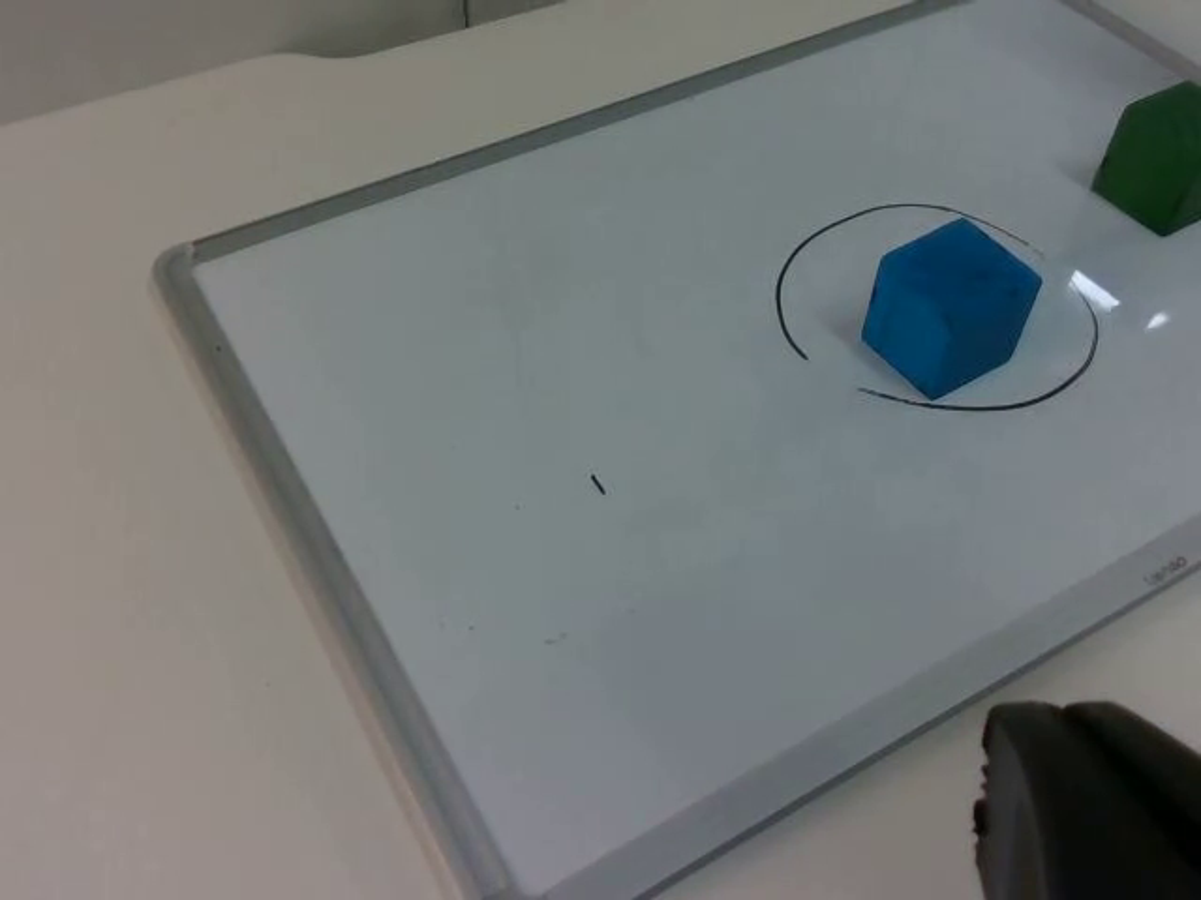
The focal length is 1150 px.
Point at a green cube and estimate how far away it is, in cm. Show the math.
Location: (1155, 158)
Edge pixels: (1146, 96), (1146, 225)
Apparent size = 225 - 96 = 129 px
True size ≈ 6.3 cm
Depth = focal length × true size / apparent size = 1150 × 6.3 / 129 = 56.2 cm
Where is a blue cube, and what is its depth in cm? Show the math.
Location: (950, 308)
Edge pixels: (894, 367), (1000, 245)
Apparent size = √((1000 - 894)² + (367 - 245)²) = 162 px
True size ≈ 6.7 cm
Depth = focal length × true size / apparent size = 1150 × 6.7 / 162 = 47.6 cm
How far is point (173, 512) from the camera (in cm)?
47.4
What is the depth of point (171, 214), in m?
0.601
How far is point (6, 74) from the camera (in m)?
0.647
